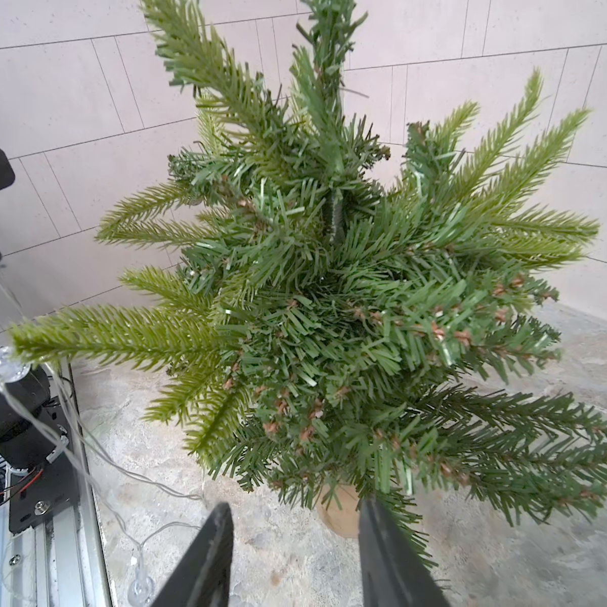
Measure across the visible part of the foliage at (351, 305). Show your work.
True span ≈ 18.8 cm
Edge pixels: (279, 494), (422, 123)
Span in pixels = √((422 - 279)² + (494 - 123)²) = 398 px
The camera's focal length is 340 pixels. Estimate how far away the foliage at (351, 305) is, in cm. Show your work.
Depth = focal length × true span / span in pixels = 340 × 18.8 / 398 = 16.1 cm
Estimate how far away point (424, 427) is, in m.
0.14
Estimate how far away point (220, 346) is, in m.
0.16
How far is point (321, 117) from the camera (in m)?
0.16
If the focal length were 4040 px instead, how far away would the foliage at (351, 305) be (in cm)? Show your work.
Depth = focal length × true span / span in pixels = 4040 × 18.8 / 398 = 190.8 cm
